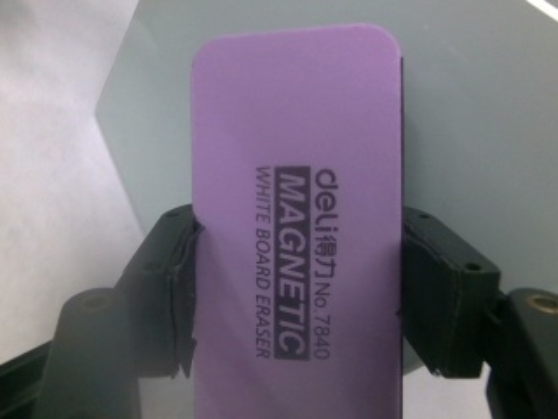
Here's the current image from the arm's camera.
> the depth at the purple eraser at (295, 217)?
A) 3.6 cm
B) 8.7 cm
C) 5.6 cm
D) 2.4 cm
B
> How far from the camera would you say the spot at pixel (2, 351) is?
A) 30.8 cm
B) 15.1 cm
B
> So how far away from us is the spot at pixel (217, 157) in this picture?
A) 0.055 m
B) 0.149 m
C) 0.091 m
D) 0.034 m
C
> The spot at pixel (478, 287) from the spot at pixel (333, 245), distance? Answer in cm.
2.9 cm
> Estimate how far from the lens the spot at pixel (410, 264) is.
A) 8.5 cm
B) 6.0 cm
A
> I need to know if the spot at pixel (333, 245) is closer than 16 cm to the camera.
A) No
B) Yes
B
